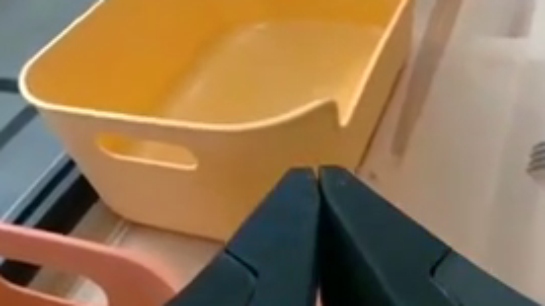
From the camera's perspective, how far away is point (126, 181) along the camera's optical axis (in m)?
0.28

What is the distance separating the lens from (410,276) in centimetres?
7.0

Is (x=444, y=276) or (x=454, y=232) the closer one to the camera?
(x=444, y=276)

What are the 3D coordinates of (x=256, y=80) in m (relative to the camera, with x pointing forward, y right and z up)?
(0.380, -0.010, 0.043)

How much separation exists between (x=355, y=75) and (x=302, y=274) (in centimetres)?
30.5

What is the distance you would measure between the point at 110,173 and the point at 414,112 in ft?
0.52

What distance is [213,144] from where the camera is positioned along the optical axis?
0.23m

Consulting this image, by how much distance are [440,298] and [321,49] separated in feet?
1.10

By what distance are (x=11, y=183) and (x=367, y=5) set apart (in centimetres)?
165.2

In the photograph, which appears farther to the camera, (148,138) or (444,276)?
(148,138)

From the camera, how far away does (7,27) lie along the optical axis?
2637 mm

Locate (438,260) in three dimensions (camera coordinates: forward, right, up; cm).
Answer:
(7.4, 1.8, -1.2)

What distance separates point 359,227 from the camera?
0.08 m

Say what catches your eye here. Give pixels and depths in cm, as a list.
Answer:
- orange bin (240, 59): 39.8 cm

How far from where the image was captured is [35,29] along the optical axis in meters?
2.57

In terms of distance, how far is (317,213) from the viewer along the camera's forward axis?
0.09 meters

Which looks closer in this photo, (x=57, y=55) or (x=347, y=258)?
(x=347, y=258)

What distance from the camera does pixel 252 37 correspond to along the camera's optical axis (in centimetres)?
41.8
